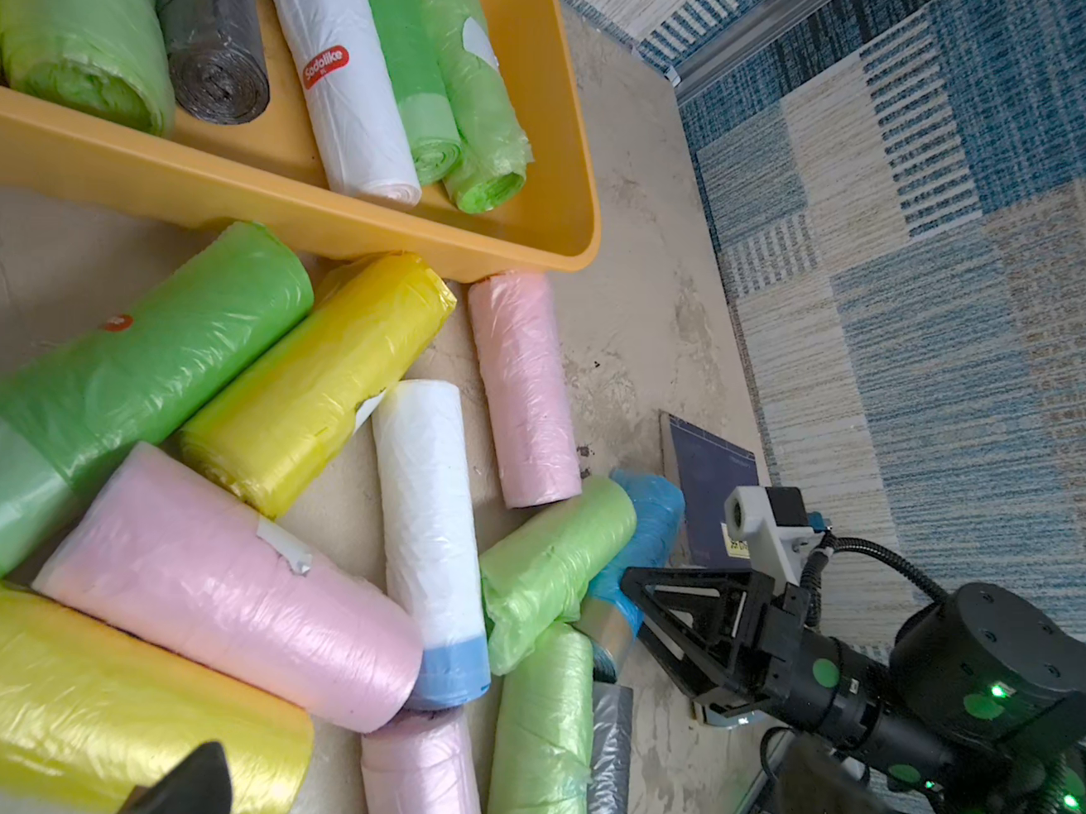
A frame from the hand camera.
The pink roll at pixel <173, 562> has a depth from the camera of 17.5 centimeters.
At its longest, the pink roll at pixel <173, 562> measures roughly 12.6 centimeters.
